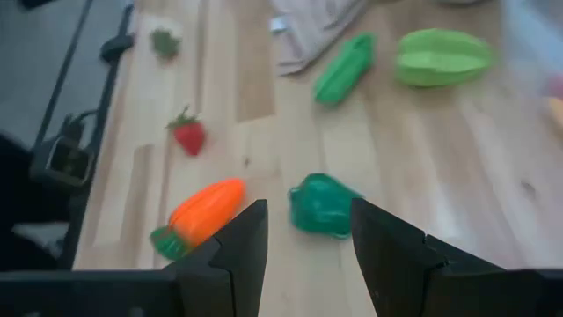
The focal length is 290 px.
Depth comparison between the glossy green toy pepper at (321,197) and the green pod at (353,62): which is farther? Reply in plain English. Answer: I think the green pod.
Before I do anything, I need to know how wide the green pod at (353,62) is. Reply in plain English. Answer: About 31 millimetres.
